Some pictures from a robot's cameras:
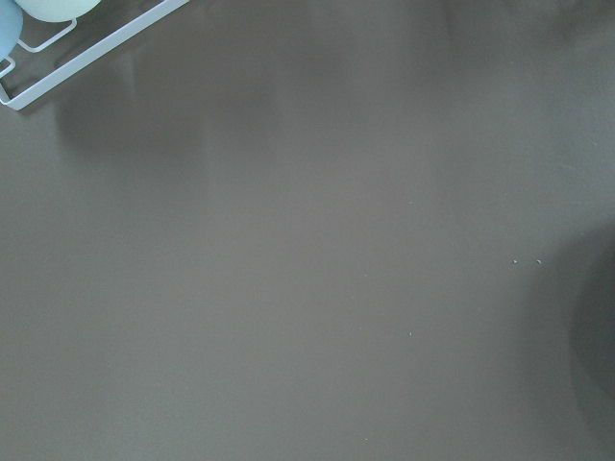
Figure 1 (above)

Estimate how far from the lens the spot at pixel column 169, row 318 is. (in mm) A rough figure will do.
In camera coordinates, the spot at pixel column 169, row 318 has a depth of 350 mm.

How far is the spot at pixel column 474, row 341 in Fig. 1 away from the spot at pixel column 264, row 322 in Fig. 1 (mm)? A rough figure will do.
Taking depth into account, the spot at pixel column 474, row 341 in Fig. 1 and the spot at pixel column 264, row 322 in Fig. 1 are 159 mm apart.

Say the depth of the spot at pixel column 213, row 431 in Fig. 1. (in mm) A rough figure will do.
The estimated depth of the spot at pixel column 213, row 431 in Fig. 1 from the camera is 341 mm.

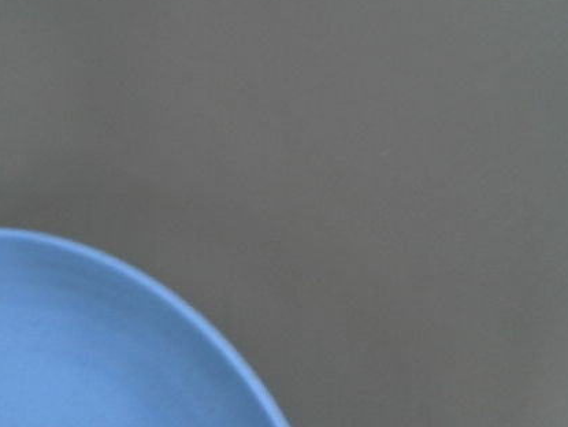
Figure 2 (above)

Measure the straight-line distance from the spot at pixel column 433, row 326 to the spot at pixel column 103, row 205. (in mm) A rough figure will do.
Measured point to point, the spot at pixel column 433, row 326 and the spot at pixel column 103, row 205 are 121 mm apart.

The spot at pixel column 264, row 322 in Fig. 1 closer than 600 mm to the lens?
yes

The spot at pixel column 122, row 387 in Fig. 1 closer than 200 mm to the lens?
no

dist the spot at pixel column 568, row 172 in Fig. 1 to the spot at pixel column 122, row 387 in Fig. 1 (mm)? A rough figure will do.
The Euclidean distance from the spot at pixel column 568, row 172 in Fig. 1 to the spot at pixel column 122, row 387 in Fig. 1 measures 382 mm.

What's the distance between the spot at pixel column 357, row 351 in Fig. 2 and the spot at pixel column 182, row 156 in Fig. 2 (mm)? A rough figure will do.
The real-world distance between the spot at pixel column 357, row 351 in Fig. 2 and the spot at pixel column 182, row 156 in Fig. 2 is approximately 89 mm.

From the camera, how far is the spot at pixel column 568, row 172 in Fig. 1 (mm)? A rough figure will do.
The camera depth at the spot at pixel column 568, row 172 in Fig. 1 is 343 mm.

